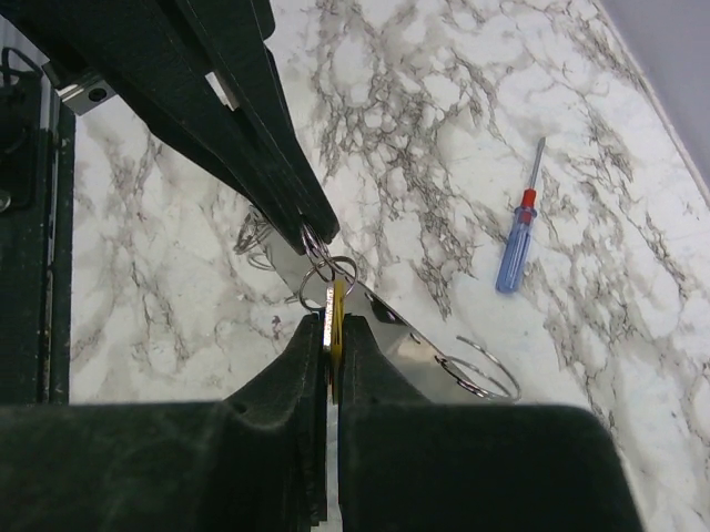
**How much farther than point (172, 89) is point (111, 380) from the camera? Reply in plain English.**
0.316 m more distance.

**Locate the slim blue-and-red screwdriver and estimate the distance from the camera (metres).**
(518, 227), 0.459 m

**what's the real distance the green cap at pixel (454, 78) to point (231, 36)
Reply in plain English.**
I can't find the green cap in this picture.

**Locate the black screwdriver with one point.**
The camera can't see the black screwdriver from here.

